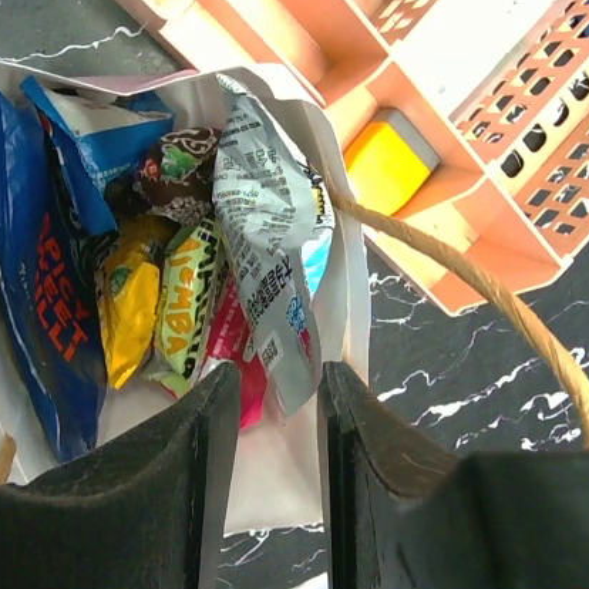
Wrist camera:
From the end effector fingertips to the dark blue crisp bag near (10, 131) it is 94 mm.
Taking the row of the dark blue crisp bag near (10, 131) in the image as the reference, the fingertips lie below it.
